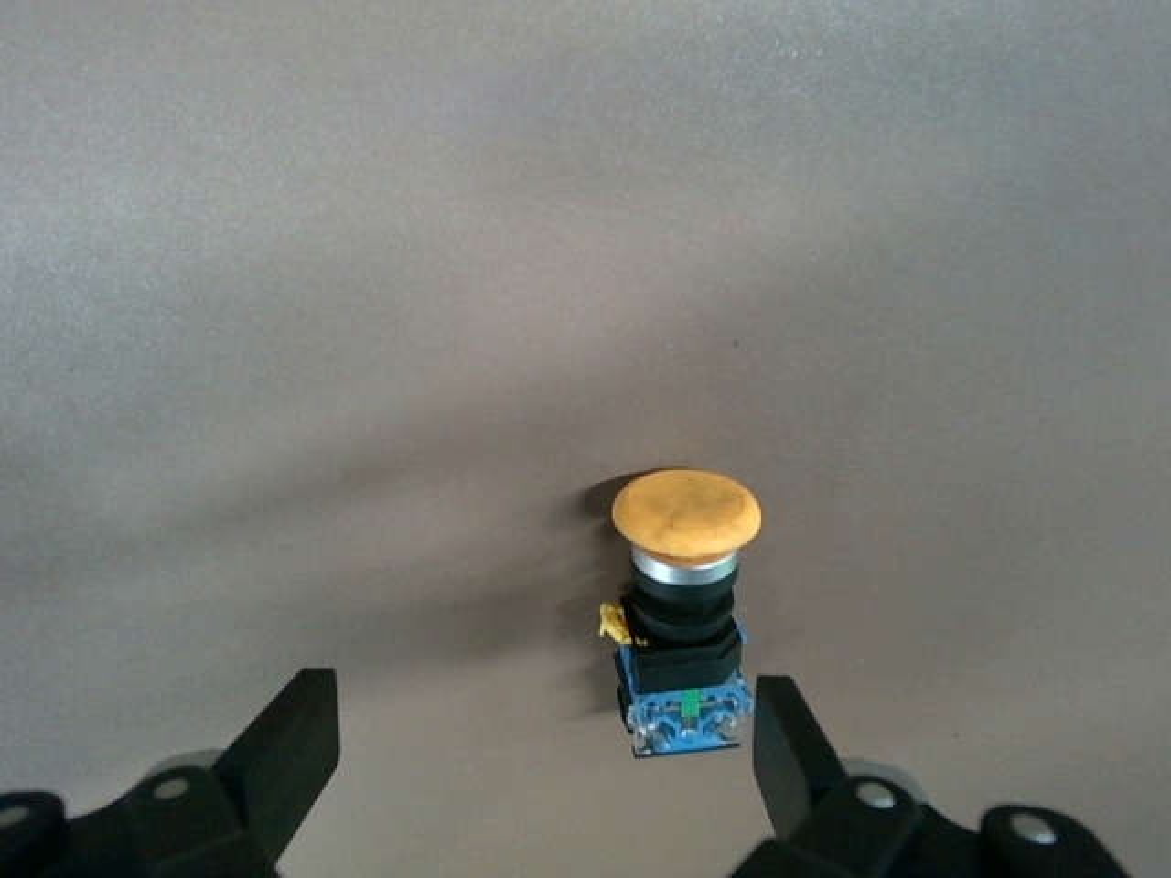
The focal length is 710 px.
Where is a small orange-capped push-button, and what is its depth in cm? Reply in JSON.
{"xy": [688, 516], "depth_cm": 18.0}
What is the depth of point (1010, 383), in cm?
20.5
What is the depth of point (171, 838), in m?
0.090
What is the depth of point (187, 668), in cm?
20.7
